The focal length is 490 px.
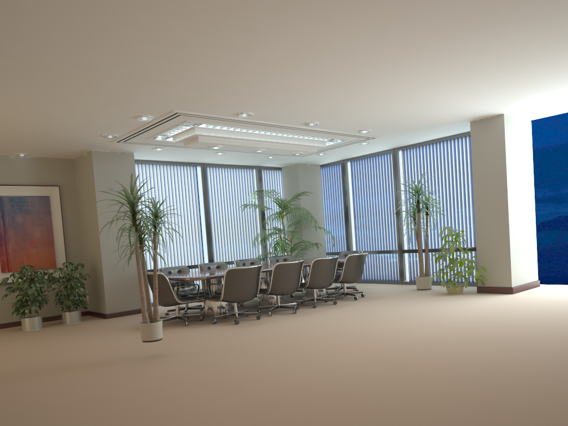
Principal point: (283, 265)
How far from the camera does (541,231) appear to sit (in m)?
31.3

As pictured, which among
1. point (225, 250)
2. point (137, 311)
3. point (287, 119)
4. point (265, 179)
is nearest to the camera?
point (287, 119)

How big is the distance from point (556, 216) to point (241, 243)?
1042 inches

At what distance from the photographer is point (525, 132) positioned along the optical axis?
873 centimetres

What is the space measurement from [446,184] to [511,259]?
247 cm

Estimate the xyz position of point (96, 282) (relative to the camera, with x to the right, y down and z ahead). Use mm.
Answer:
(-3509, 328, 9141)

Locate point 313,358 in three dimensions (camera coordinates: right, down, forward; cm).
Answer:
(29, 94, 493)

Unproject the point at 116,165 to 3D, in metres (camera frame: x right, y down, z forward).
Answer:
(-3.09, -1.85, 9.03)

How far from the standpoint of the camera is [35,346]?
669 cm

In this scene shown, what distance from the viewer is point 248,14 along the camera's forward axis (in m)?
3.92

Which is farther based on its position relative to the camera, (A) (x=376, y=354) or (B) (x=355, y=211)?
(B) (x=355, y=211)

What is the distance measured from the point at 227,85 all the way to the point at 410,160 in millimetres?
6143

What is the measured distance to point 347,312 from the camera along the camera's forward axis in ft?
25.3

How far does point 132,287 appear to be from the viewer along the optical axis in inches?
363

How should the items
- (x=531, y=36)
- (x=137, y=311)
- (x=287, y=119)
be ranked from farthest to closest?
1. (x=137, y=311)
2. (x=287, y=119)
3. (x=531, y=36)

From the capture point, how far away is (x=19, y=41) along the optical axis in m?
4.12

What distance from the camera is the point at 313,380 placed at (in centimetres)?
417

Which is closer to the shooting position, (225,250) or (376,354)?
(376,354)

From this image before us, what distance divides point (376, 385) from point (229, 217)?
8213mm

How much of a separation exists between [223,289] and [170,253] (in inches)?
149

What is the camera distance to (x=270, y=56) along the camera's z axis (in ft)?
16.0

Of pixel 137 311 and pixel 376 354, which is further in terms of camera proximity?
pixel 137 311

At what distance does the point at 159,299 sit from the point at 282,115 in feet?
11.0
